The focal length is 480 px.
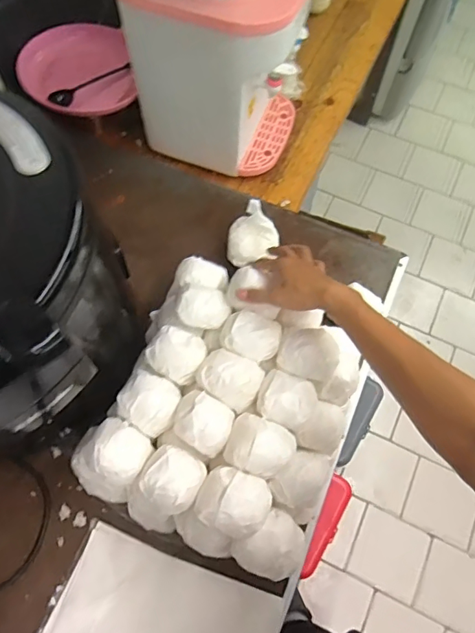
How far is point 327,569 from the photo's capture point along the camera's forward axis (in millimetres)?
1405

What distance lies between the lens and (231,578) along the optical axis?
2.136 feet

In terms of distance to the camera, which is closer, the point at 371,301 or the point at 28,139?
the point at 28,139

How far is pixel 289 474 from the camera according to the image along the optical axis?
0.628m

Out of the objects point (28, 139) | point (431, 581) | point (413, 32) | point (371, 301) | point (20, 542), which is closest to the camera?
point (28, 139)

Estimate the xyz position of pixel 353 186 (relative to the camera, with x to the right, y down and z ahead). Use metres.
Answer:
(0.489, -0.546, 2.024)

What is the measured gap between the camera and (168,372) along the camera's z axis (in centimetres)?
66.3

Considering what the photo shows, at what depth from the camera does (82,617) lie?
2.137 feet

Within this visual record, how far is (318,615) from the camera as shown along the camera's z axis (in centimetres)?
139.1

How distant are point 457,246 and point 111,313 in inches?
63.88

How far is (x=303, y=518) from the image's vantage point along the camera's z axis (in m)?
0.680

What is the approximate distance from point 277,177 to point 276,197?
0.047 metres

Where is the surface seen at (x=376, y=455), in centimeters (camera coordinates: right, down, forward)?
(42.5, 42.5, 147.3)

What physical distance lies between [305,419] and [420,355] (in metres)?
0.188

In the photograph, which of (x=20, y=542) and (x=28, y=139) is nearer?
(x=28, y=139)

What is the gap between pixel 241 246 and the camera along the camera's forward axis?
828 mm

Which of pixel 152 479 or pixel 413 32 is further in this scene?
pixel 413 32

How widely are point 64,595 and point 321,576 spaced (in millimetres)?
957

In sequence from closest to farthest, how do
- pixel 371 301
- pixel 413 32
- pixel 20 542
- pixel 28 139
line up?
pixel 28 139, pixel 20 542, pixel 371 301, pixel 413 32

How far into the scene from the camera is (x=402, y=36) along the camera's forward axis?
1777 millimetres

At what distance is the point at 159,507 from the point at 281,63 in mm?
716

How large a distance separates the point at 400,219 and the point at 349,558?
4.301 ft

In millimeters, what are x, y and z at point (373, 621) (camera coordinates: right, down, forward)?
(400, 895, 1412)
